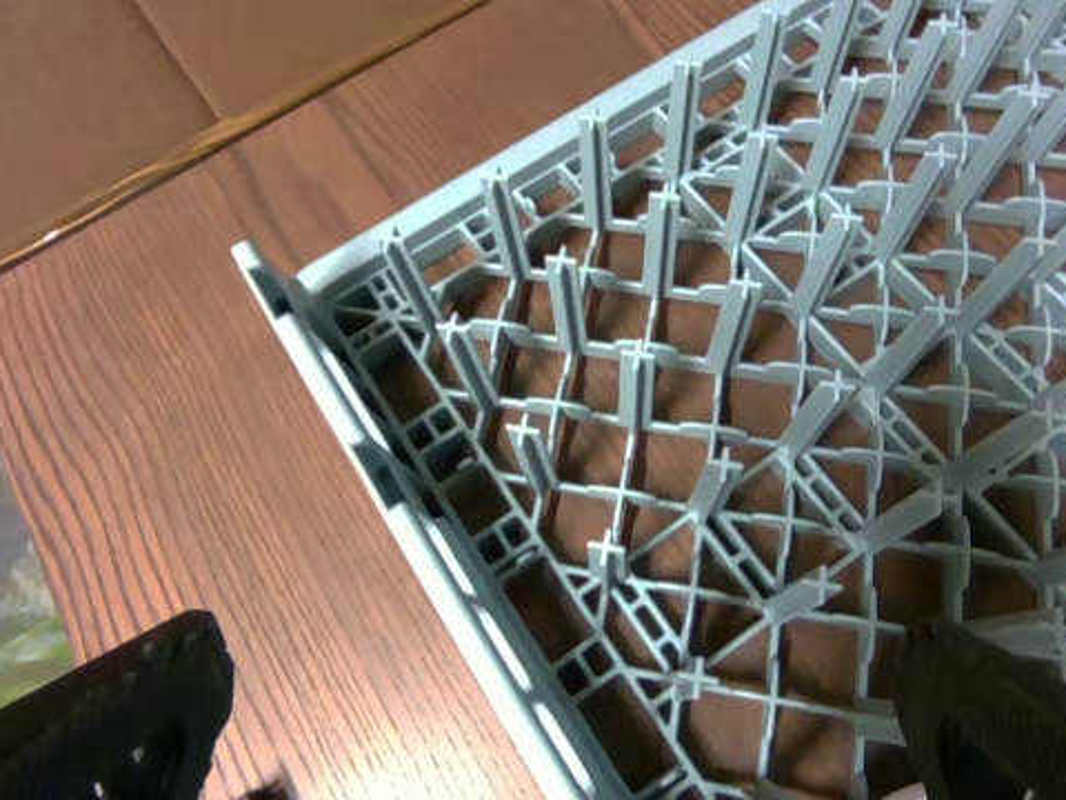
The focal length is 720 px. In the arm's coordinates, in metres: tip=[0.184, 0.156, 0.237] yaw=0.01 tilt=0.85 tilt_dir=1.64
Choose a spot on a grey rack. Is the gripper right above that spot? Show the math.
Grey rack: at (980, 381)
Where the gripper would land: (586, 687)
Offset right in the image ≈ 0.193 m
Offset up in the image ≈ 0.141 m
Image right, in the arm's axes = (cos(yaw), sin(yaw)) = (cos(0.01), sin(0.01)) = (1.000, 0.010)
Image up, in the arm's axes = (-sin(yaw), cos(yaw)) = (-0.010, 1.000)
Move = offset right · image right + offset up · image up = 0.193 · (1.000, 0.010) + 0.141 · (-0.010, 1.000) = (0.192, 0.143) m
New position = tip + move = (0.184, 0.156) + (0.192, 0.143) = (0.376, 0.299) m
Distance to move = √(0.192² + 0.143²) = 0.239 m
Lined up (within 0.02 m)? 0.239 ≥ 0.02, so no
